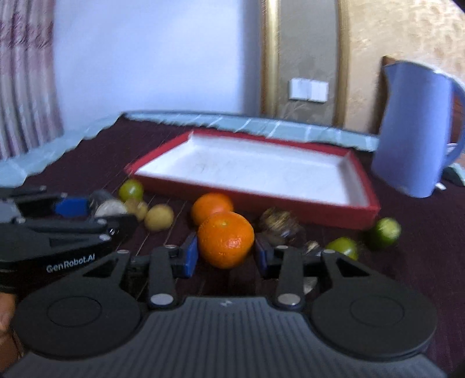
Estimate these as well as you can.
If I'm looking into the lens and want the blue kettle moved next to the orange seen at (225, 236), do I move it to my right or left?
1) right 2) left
1) right
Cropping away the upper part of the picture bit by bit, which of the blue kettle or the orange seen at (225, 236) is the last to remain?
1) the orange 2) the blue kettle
1) the orange
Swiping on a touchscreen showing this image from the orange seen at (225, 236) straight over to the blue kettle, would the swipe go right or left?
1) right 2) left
1) right
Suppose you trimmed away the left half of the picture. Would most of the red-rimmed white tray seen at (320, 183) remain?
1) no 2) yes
2) yes
